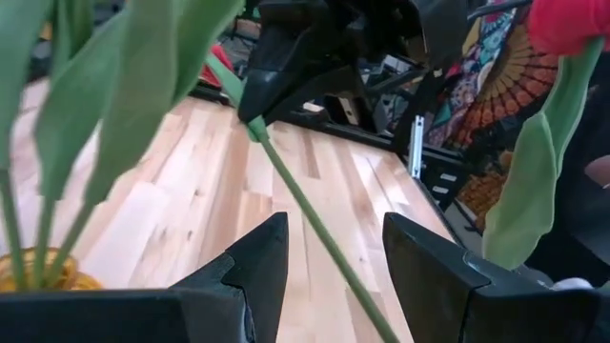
Q1. What move do the gripper fingers need, in their own frame, to reach the red tulip near (x=568, y=22)?
A1. 62 mm to the right; 66 mm up; 2 mm back

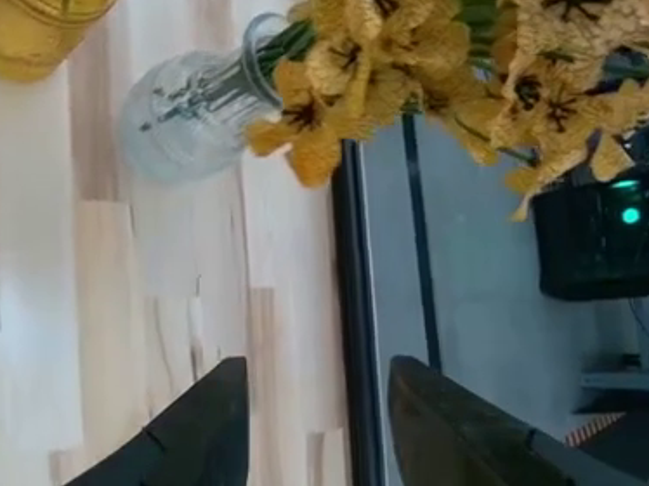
Q2. What move do the gripper fingers need, in their own frame, to reach the yellow vase?
A2. 130 mm to the left; 82 mm up; 203 mm forward

